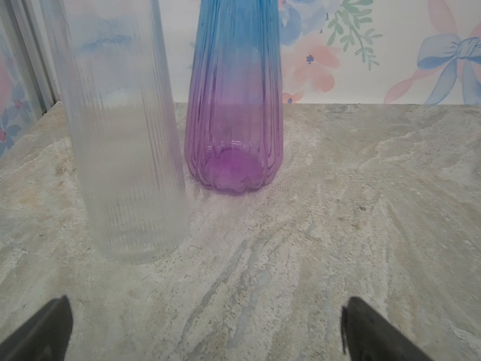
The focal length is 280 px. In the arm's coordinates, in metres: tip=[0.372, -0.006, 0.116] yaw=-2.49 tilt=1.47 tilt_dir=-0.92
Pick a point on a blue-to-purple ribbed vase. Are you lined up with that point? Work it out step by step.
Blue-to-purple ribbed vase: pixel (234, 66)
Going straight down, the gripper lands: below the image
Gap right in the image ≈ 0.028 m
Gap up in the image ≈ 0.182 m
Image right, in the arm's axes = (cos(yaw), sin(yaw)) = (cos(-2.49), sin(-2.49)) = (-0.795, -0.606)
Image up, in the arm's axes = (-sin(yaw), cos(yaw)) = (0.606, -0.795)
Move = gap right · image right + gap up · image up = 0.028 · (-0.795, -0.606) + 0.182 · (0.606, -0.795) = (0.088, -0.162) m
Target = tip + move = (0.372, -0.006) + (0.088, -0.162) = (0.460, -0.168) m
Distance to move = √(0.088² + (-0.162)²) = 0.184 m
Lined up (within 0.02 m)? 0.184 ≥ 0.02, so no
